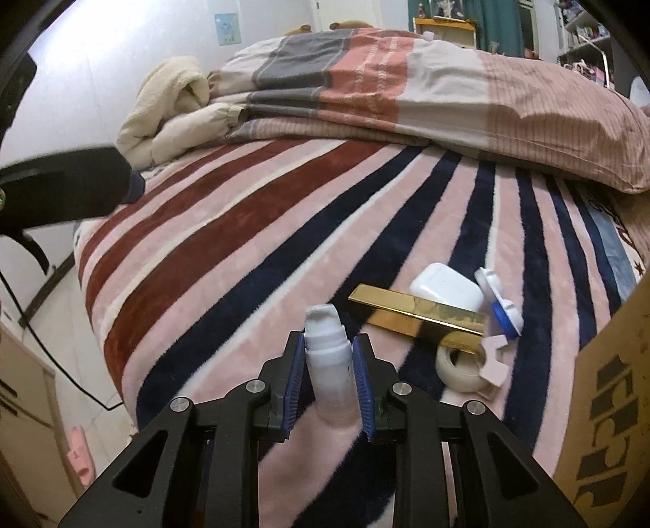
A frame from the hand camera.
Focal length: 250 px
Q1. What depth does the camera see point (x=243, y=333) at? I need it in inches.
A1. 6.4 in.

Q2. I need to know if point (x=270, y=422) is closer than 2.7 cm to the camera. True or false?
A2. False.

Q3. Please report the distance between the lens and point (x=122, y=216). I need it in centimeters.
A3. 33.4 cm.

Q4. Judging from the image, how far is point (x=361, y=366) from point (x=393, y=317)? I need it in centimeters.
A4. 5.9 cm.

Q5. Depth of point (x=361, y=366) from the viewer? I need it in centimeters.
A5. 9.6 cm.

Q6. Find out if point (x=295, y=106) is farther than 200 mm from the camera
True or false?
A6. True.

